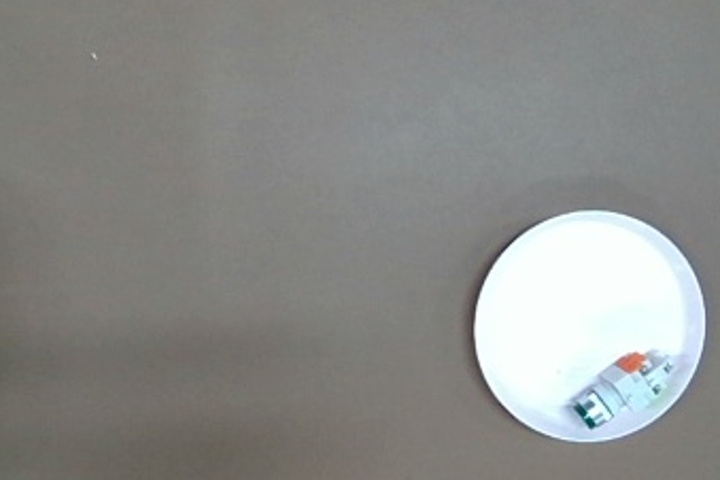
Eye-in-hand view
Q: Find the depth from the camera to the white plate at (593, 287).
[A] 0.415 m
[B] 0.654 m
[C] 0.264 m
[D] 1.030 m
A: [B]
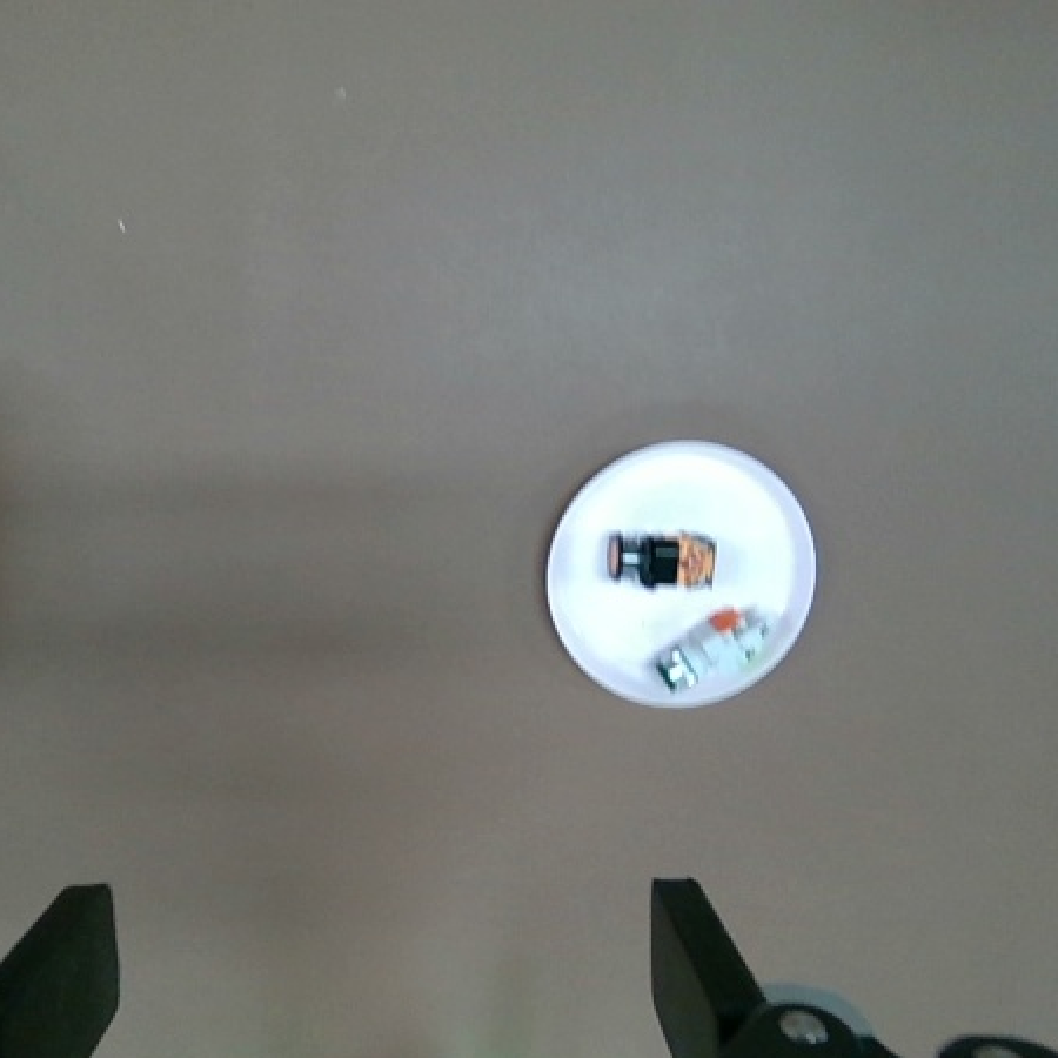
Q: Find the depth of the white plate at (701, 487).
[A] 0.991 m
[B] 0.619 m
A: [B]
